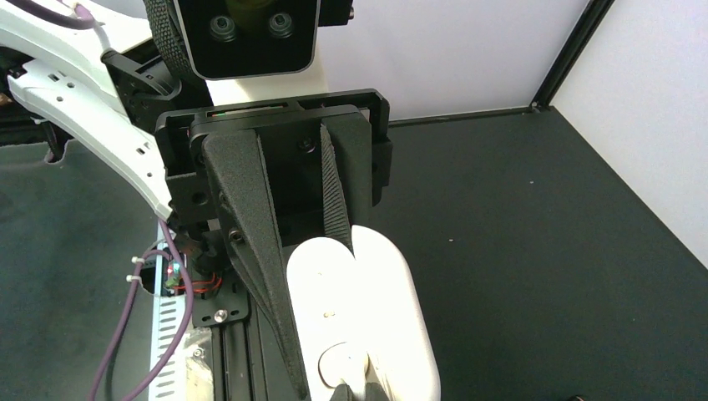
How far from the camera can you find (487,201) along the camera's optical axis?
0.633m

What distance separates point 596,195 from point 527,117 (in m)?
0.230

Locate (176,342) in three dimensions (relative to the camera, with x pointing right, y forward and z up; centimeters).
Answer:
(-19.1, 39.5, -15.6)

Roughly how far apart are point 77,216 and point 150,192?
25.5 centimetres

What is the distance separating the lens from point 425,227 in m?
0.587

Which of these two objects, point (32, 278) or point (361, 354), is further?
point (32, 278)

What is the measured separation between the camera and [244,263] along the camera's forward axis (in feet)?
0.465

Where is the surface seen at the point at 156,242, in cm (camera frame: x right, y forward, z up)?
(-28.2, 52.4, -6.0)

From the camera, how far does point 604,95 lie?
0.739 meters

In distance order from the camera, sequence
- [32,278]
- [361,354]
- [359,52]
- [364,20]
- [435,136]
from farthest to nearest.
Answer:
[435,136]
[359,52]
[364,20]
[32,278]
[361,354]

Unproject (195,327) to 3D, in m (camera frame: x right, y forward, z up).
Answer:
(-0.194, 0.452, -0.158)

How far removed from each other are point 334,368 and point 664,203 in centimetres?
79.9

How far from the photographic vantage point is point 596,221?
62.7 cm

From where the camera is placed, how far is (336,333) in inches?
4.57

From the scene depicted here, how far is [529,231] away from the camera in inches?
23.63

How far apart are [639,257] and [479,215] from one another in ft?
0.869

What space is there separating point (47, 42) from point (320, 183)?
29.1 centimetres

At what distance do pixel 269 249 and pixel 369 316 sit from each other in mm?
42

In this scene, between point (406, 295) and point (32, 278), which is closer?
point (406, 295)

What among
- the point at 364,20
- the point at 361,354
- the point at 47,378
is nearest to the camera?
the point at 361,354

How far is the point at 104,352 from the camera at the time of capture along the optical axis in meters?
0.427

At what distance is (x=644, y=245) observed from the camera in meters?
0.603

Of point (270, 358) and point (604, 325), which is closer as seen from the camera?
point (270, 358)
